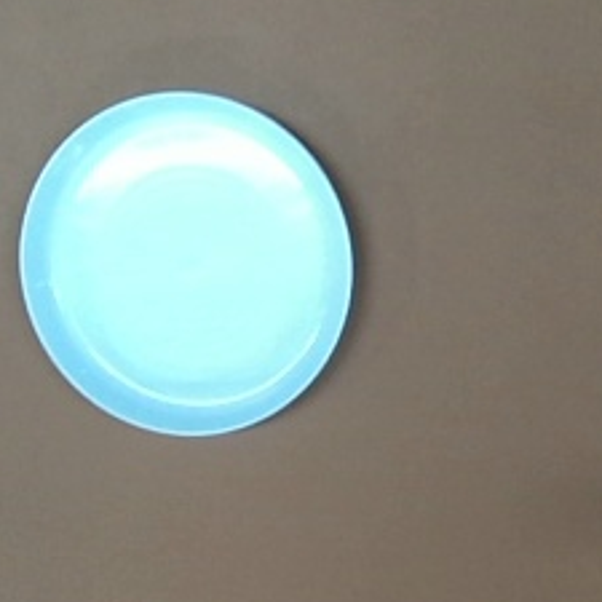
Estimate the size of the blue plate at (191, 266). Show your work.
Physical size ≈ 18.6 cm
Edges: (187, 92), (187, 434)
Apparent size = 434 - 92 = 342 px
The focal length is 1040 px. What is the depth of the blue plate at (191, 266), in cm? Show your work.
Distance = focal length · physical size / apparent size = 1040 · 18.6 / 342 = 56.6 cm
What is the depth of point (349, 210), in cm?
56.8
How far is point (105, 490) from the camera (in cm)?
61.5
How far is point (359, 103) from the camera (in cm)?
55.5
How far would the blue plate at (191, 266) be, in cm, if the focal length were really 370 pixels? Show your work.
Distance = focal length · physical size / apparent size = 370 · 18.6 / 342 = 20.1 cm
